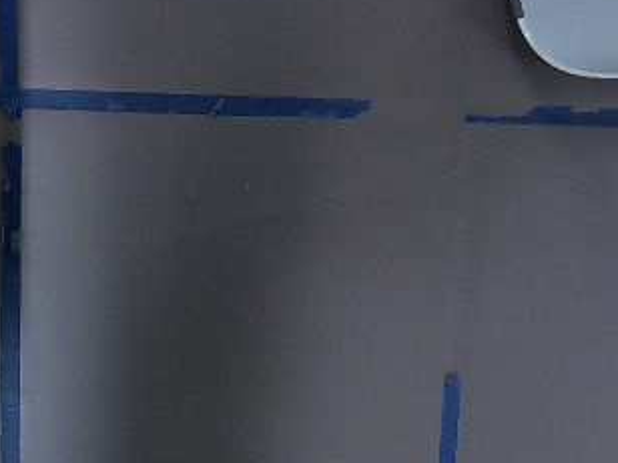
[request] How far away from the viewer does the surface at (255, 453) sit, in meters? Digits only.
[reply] 0.504
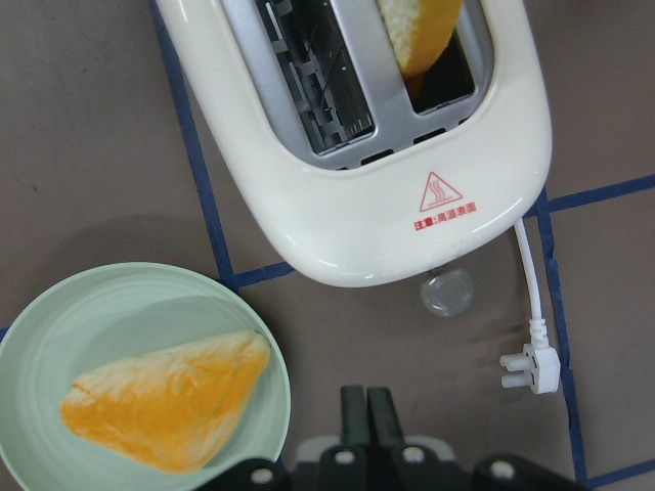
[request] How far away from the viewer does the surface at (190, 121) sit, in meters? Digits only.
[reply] 0.323
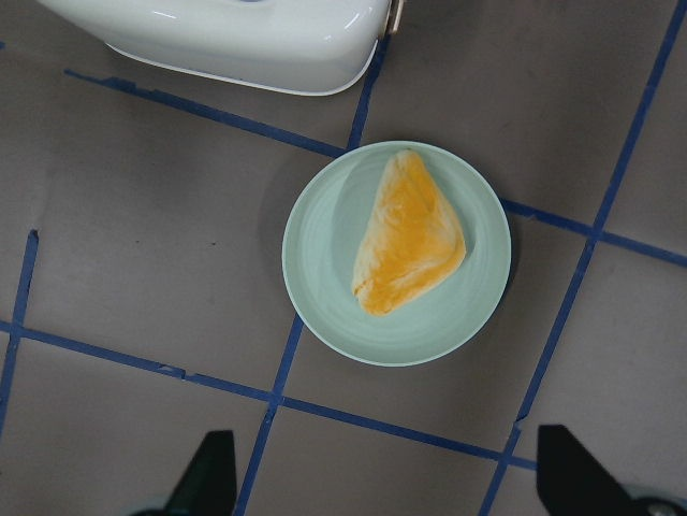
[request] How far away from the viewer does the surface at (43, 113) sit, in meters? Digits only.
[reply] 0.420
